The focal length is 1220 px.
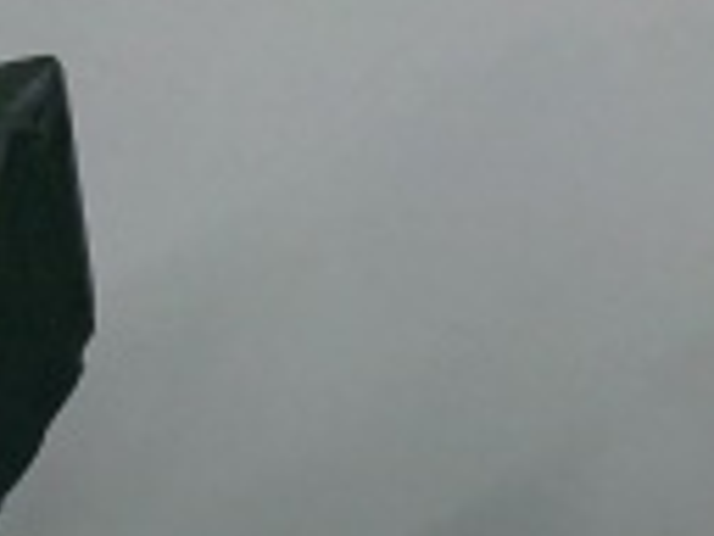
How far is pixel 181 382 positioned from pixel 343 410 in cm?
1.9

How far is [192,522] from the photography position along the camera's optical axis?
0.442 ft

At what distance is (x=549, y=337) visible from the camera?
0.15 metres

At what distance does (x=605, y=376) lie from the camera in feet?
0.47

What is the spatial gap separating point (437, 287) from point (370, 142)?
26 mm

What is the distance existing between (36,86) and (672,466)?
82mm

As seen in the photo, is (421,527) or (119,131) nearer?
(421,527)

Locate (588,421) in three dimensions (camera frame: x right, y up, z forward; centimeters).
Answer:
(2.7, -1.8, 14.1)

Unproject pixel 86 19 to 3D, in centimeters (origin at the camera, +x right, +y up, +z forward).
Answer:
(-4.0, 3.8, 18.5)

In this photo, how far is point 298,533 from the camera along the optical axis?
134 mm

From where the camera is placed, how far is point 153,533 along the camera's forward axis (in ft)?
0.44

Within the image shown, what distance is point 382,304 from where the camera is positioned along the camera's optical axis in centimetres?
15.2

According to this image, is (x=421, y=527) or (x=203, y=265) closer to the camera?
(x=421, y=527)

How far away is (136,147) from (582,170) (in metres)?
0.06

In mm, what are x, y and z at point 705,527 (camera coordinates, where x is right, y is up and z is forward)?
(39, -28, 132)

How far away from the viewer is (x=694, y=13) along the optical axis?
18.3 cm

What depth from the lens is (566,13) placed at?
0.18 meters

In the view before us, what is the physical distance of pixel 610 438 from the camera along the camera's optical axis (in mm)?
139

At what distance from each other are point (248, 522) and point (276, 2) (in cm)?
8.5
